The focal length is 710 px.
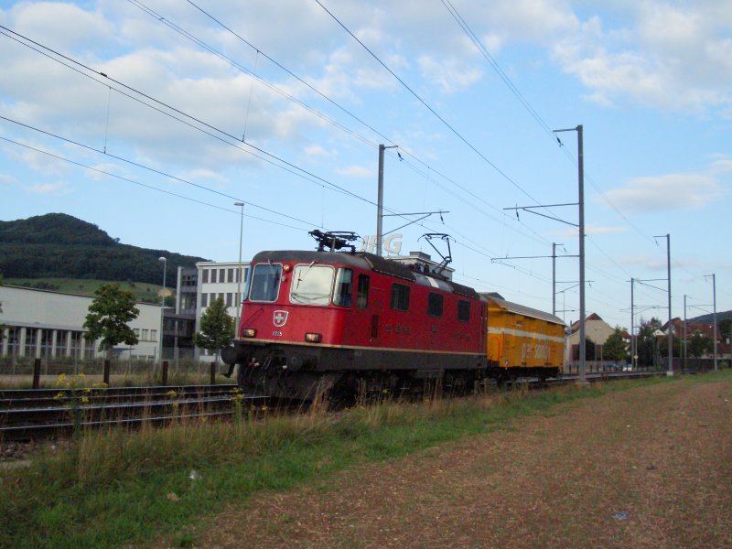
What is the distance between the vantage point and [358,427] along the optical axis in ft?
35.3

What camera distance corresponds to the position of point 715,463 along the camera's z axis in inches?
344

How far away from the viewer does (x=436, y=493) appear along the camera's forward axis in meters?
7.16

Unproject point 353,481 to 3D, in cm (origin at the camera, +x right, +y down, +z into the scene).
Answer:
(-13, 222, 759)

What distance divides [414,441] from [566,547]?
4.71m

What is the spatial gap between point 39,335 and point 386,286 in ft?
130

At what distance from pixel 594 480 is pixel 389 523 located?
287cm

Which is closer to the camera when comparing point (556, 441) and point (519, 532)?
point (519, 532)

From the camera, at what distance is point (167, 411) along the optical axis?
13484mm

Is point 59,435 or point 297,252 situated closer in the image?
point 59,435

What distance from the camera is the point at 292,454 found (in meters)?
8.67

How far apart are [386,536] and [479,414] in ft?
28.8

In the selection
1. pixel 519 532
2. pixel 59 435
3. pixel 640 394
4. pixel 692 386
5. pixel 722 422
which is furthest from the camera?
pixel 692 386

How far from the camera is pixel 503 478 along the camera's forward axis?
7.88 m

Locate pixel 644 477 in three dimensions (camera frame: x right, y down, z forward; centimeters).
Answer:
(315, 229, 800)

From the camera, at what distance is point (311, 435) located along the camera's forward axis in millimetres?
9695

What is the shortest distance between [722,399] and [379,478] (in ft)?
48.7

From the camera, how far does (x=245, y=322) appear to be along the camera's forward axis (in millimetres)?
15570

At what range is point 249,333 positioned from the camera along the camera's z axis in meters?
15.2

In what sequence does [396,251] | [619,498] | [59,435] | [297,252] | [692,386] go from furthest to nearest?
[396,251] → [692,386] → [297,252] → [59,435] → [619,498]

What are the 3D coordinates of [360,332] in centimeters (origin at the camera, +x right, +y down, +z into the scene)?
(-13, 125, 1520)

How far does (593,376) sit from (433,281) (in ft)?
66.5

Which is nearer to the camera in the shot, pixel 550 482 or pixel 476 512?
pixel 476 512
